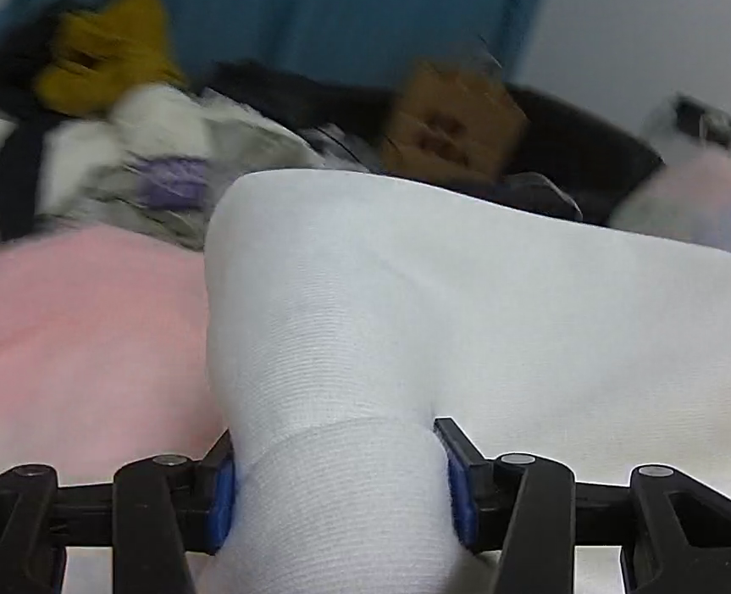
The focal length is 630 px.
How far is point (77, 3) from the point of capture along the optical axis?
109.6 cm

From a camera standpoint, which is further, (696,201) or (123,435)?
(696,201)

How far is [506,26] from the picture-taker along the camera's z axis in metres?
1.683

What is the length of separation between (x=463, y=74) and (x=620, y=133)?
398 mm

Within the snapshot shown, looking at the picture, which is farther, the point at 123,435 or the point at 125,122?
the point at 125,122

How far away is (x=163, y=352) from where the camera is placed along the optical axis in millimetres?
392

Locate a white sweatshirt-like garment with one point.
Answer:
[509,299]

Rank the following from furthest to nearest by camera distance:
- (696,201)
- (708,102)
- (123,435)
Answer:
(708,102), (696,201), (123,435)

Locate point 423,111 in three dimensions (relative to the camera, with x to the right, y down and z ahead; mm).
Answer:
(137, -428, 1420)

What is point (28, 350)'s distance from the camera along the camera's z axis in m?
0.369

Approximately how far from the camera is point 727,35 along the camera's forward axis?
1258 mm

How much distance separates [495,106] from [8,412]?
1.284m

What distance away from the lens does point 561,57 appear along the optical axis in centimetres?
167.4

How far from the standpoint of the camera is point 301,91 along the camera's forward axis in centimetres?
134.5

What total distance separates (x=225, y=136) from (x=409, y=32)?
82.1cm

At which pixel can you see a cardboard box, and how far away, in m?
(454, 121), 1.420 m

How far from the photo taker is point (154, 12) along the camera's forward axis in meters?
1.073

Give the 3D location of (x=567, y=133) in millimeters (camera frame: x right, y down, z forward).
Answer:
(487, -391, 1437)

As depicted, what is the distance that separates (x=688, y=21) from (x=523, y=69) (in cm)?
55.1
